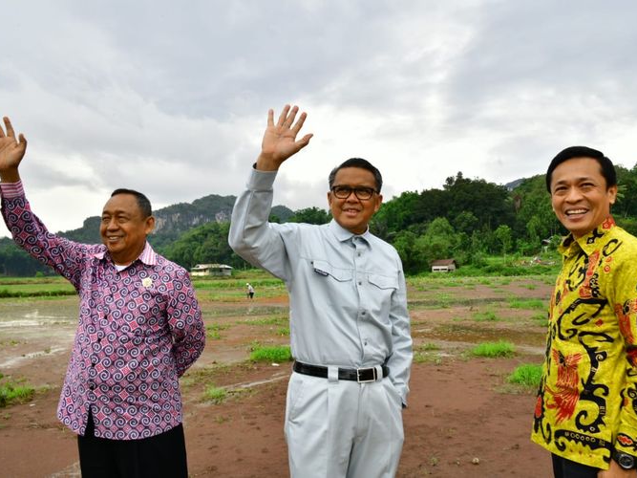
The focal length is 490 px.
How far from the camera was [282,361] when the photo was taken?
8.93 metres

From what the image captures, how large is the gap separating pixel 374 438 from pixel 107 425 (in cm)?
132

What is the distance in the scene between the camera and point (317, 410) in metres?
2.13

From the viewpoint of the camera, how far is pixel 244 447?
4.84 m

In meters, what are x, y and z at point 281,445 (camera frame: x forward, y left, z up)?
(4.86, 0.36, -2.03)

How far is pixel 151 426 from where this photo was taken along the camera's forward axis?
99.2 inches

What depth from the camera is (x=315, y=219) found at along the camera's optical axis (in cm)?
7573

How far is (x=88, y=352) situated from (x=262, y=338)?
996cm

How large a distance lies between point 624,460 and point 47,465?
4768mm

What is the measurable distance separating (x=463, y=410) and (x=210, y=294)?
28052 mm

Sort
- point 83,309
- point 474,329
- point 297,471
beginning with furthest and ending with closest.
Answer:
point 474,329
point 83,309
point 297,471

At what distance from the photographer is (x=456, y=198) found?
2910 inches

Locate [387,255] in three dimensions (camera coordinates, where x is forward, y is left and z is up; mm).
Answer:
(2561, -358, -87)

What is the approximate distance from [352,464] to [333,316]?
0.66 metres

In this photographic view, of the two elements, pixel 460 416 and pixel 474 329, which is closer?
pixel 460 416

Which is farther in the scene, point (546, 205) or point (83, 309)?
point (546, 205)

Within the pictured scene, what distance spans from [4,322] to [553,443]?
21.7m

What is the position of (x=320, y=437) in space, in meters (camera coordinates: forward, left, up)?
(2.10, -0.01, -0.84)

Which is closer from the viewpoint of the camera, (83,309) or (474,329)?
(83,309)

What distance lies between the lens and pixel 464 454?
447cm

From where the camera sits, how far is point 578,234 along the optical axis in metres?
2.05

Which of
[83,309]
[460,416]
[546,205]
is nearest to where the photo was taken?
[83,309]

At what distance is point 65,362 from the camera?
33.7 ft
